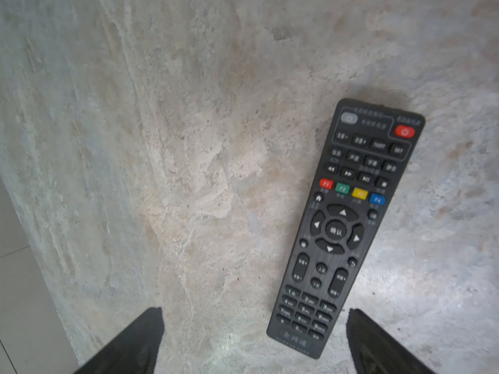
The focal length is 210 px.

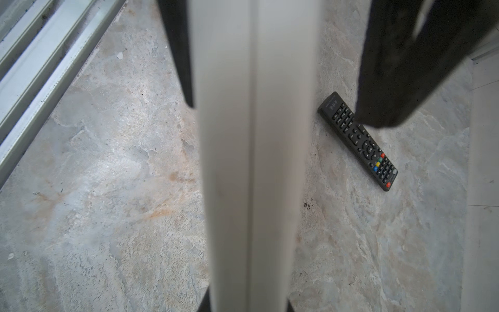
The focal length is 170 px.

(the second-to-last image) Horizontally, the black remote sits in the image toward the right.
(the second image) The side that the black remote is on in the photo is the right.
